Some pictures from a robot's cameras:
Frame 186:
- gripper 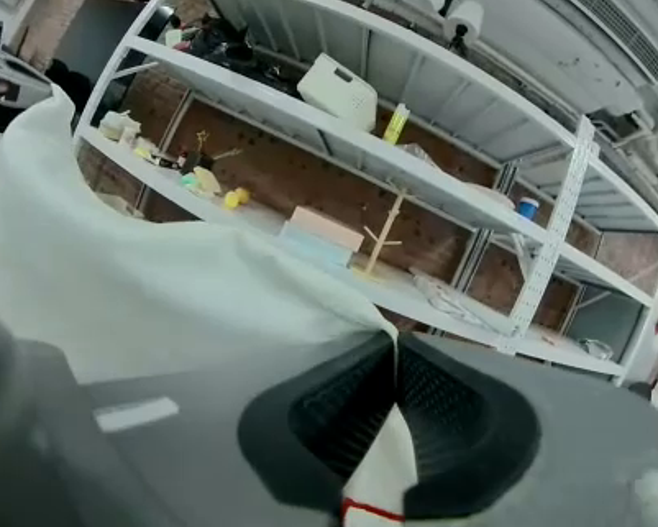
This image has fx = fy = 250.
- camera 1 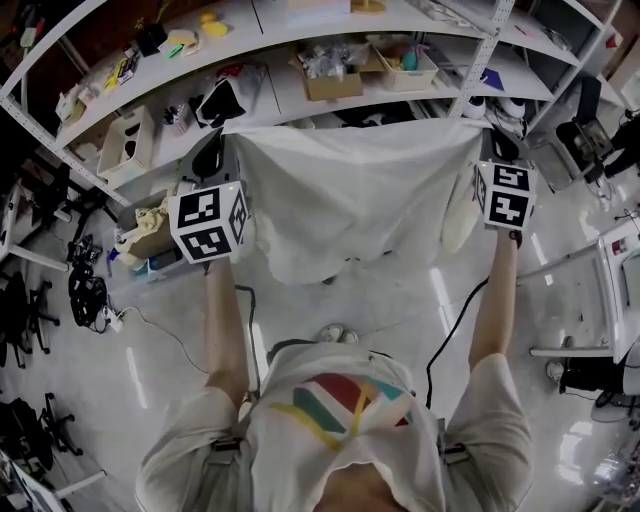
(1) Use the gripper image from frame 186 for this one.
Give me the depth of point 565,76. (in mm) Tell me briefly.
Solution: 743 mm from the camera.
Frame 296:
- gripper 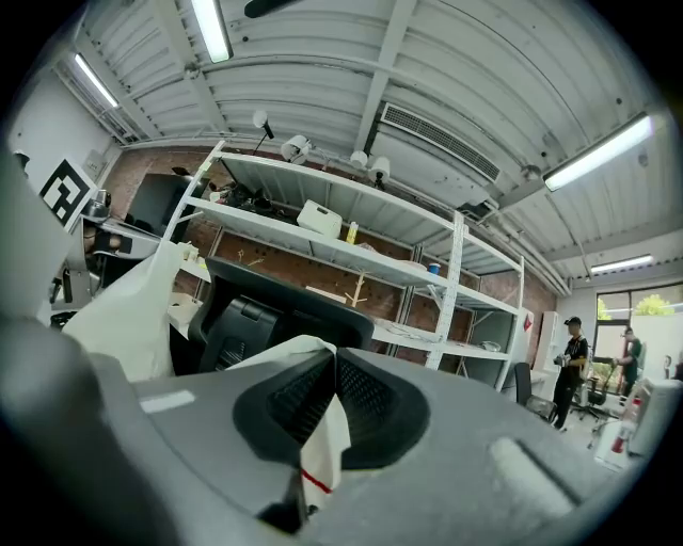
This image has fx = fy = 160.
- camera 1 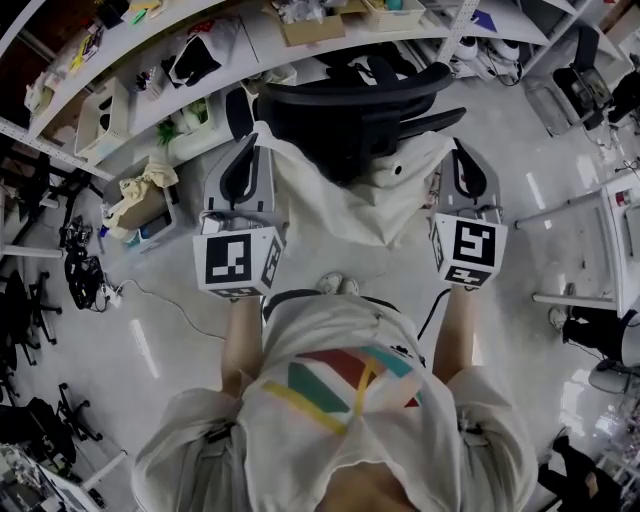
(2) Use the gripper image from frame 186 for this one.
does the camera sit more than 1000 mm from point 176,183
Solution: No.
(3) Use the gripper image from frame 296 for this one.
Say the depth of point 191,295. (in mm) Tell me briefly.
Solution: Roughly 1270 mm from the viewpoint.
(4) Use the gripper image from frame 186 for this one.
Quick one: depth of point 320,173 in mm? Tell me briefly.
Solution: Its depth is about 1327 mm.
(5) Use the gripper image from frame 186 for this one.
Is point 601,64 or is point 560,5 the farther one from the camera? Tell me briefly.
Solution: It's point 601,64.
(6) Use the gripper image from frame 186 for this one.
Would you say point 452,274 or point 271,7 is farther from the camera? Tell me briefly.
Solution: Point 452,274 is the farther one.
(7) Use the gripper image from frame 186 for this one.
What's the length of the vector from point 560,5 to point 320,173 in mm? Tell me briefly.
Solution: Straight line: 1589 mm.
